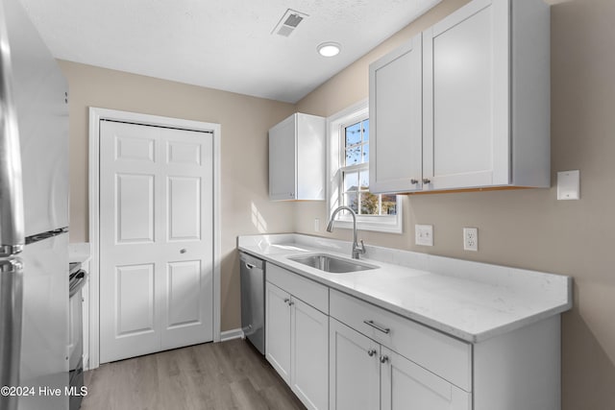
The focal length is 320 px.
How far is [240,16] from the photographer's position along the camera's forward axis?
1950mm

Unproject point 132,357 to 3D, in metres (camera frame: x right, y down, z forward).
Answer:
(-1.49, 1.30, 2.69)

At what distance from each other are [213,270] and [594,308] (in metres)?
2.72

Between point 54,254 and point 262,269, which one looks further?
point 262,269

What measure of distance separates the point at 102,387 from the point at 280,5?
2828mm

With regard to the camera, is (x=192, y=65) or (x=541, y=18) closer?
(x=541, y=18)

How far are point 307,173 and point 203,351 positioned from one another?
1.84 m

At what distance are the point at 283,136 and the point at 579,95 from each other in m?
2.15

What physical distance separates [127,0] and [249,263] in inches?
80.0

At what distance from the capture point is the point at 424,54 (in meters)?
1.53

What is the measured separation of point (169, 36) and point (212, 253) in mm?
1839

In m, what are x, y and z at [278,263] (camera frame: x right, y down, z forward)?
(-0.21, 0.41, 2.21)

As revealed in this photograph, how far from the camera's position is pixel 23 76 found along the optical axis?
64cm

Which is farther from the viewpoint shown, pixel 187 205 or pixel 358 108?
pixel 187 205

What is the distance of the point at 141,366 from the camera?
8.39 ft

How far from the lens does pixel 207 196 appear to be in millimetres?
3010

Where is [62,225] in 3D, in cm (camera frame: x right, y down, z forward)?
(-75, 6, 96)

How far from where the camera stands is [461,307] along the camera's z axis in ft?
3.92

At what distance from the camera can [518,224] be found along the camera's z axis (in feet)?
4.77

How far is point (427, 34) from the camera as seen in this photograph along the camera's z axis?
152cm

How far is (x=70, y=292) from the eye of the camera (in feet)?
5.47

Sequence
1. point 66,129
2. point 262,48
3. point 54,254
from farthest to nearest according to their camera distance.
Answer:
point 262,48 → point 66,129 → point 54,254

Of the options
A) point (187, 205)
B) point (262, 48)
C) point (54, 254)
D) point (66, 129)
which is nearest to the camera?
point (54, 254)
